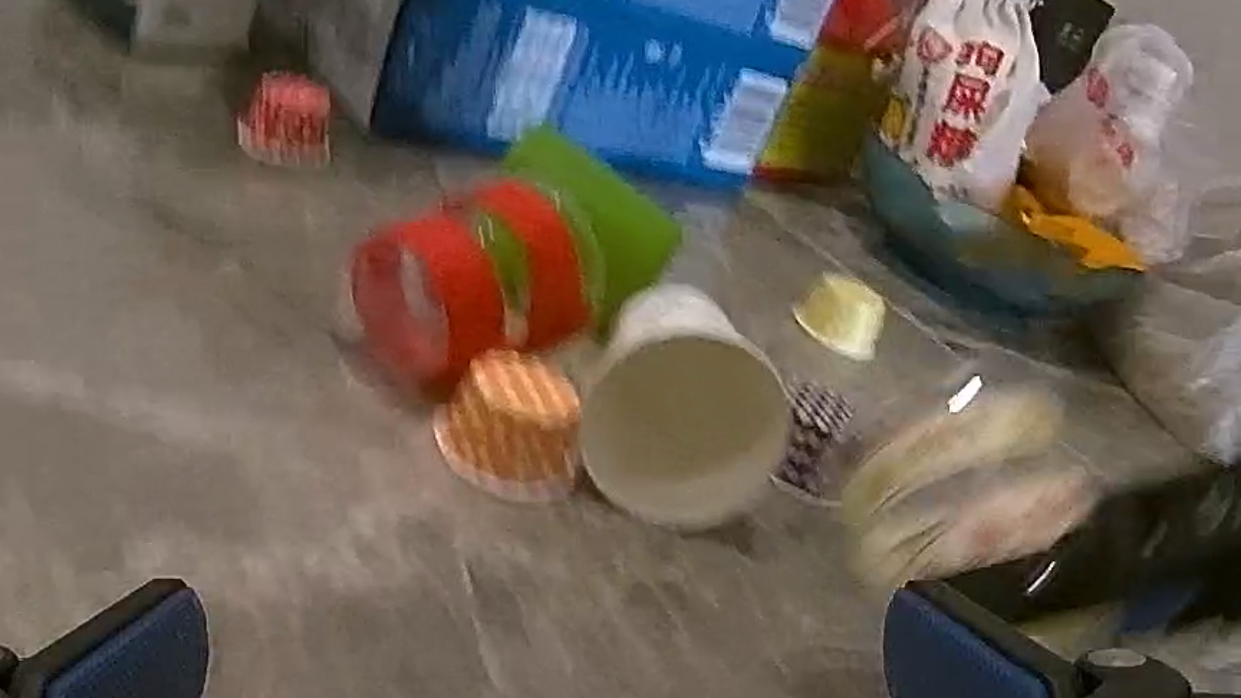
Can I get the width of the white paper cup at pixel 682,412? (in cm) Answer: 7.1 cm
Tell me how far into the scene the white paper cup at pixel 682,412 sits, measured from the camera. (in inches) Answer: 14.1 in
